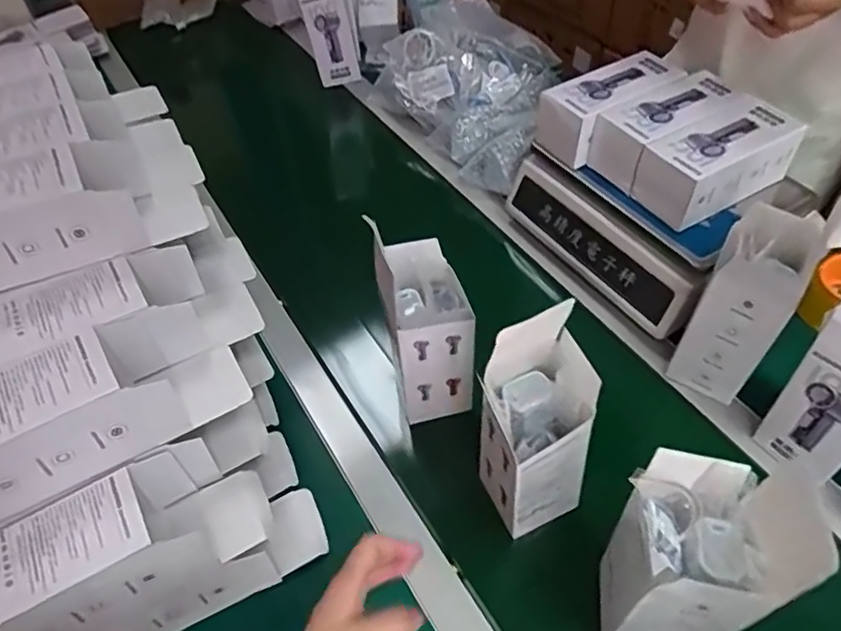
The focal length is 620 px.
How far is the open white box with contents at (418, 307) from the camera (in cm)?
61.3
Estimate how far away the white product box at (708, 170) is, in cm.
66.4
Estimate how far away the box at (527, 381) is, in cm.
50.7
